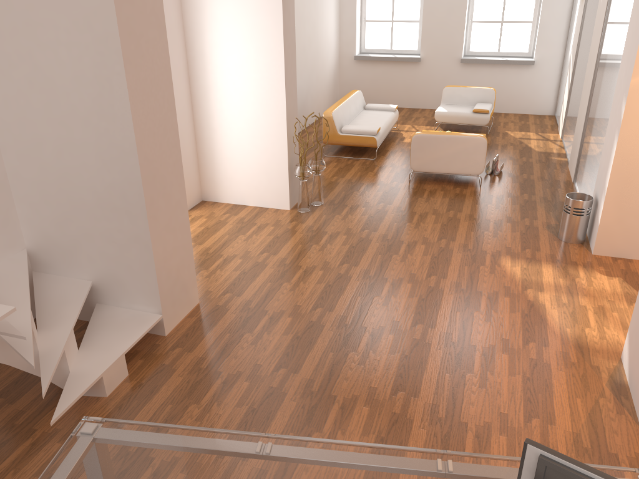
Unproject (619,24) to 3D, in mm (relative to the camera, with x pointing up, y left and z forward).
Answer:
(2112, -2946, 5437)

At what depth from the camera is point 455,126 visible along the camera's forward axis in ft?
32.4

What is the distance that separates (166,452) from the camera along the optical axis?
2107mm

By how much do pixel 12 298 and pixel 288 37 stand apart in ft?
12.0

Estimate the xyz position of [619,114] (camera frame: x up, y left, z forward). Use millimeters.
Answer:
(1087, -2611, 4808)

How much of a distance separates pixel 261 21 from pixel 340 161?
284cm

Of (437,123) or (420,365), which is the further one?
(437,123)

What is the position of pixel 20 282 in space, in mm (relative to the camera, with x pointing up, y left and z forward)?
(-289, 1989, 3687)

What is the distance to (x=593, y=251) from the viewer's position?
17.1 feet

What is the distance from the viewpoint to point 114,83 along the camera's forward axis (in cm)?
335

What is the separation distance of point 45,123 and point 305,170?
2910mm

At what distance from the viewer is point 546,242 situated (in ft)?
18.0

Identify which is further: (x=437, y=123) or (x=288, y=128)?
(x=437, y=123)

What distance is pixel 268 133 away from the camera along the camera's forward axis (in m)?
6.03

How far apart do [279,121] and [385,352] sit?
3037mm

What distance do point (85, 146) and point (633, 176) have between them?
14.6 ft

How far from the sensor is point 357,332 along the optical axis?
411cm

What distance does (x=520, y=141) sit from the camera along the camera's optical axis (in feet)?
29.3

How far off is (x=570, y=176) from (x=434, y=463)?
245 inches

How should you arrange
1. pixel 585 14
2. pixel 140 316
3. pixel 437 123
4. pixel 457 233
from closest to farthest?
pixel 140 316
pixel 457 233
pixel 585 14
pixel 437 123

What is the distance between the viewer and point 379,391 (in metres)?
3.52

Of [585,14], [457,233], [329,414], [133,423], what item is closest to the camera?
[133,423]

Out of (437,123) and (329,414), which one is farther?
(437,123)
